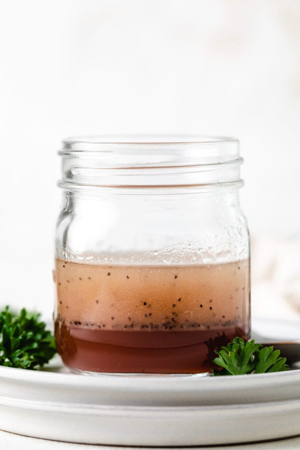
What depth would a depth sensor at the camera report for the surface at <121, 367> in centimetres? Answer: Looks like 39.2 cm.
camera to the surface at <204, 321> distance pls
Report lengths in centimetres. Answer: Around 38.9 cm.
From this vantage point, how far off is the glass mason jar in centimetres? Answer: Roughly 38.9 cm.
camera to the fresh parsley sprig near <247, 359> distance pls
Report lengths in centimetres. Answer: Close to 37.7 cm.
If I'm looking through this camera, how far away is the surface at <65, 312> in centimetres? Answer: Close to 40.8 cm.
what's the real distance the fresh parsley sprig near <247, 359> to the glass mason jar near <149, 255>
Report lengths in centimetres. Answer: Looks like 5.4 cm.
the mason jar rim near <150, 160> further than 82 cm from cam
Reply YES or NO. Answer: NO
